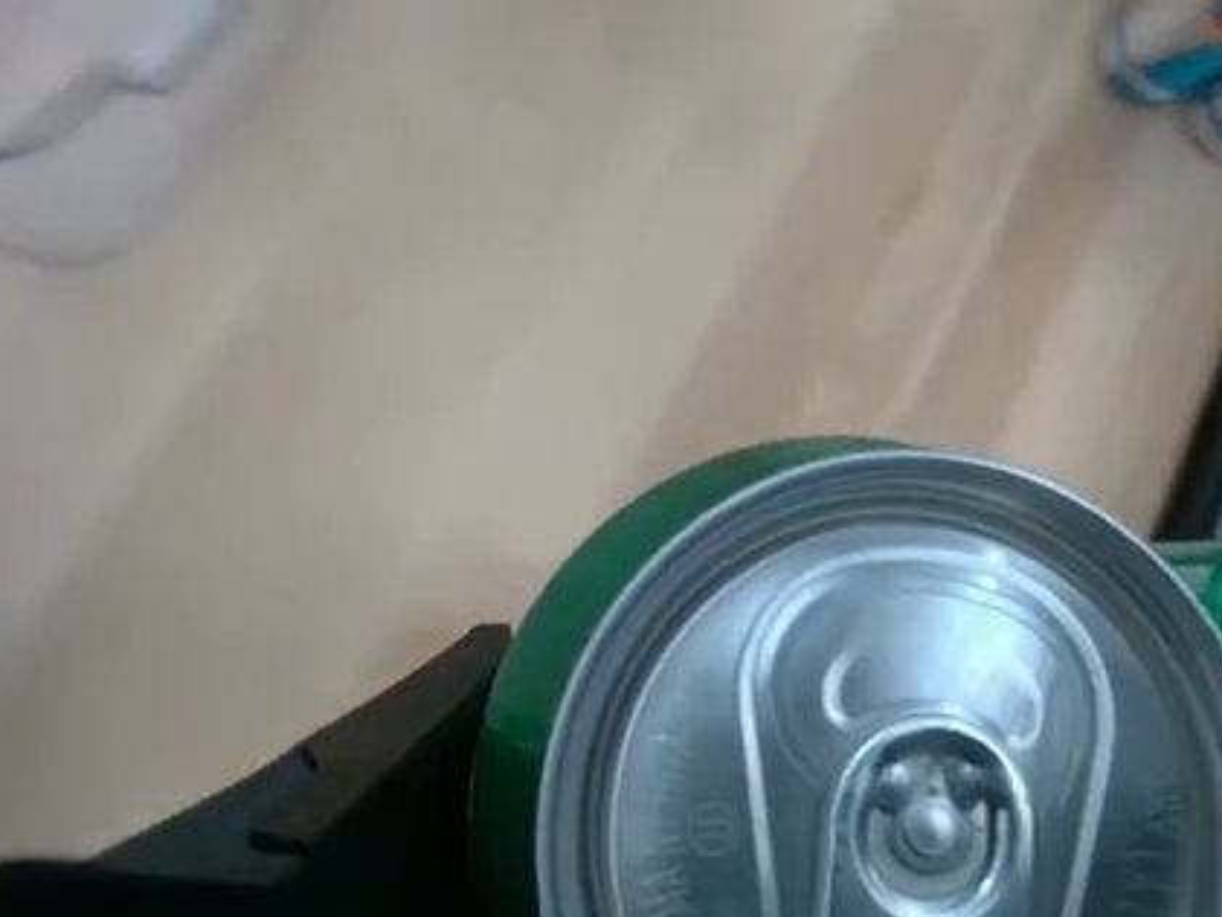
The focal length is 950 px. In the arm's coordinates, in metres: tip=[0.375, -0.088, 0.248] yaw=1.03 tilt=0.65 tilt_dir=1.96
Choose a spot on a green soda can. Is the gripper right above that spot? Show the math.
Green soda can: pixel (907, 784)
Going straight down, the gripper lands at: (820, 684)
Error right in the image: about -0.013 m (as if seen from straight overhead; perspective puts the point's pixel right of the landing spot)
Error up in the image: about -0.006 m
Image right, in the arm's axes = (cos(yaw), sin(yaw)) = (cos(1.03), sin(1.03)) = (0.515, 0.857)
Image up, in the arm's axes = (-sin(yaw), cos(yaw)) = (-0.857, 0.515)
Move = error right * image right + error up * image up = -0.013 * (0.515, 0.857) + (-0.006) * (-0.857, 0.515) = (-0.002, -0.014) m
Target = tip + move = (0.375, -0.088) + (-0.002, -0.014) = (0.373, -0.102) m
Distance to move = sqrt((-0.002)^2 + (-0.014)^2) = 0.014 m
Lined up (within 0.02 m)? 0.014 < 0.02, so yes
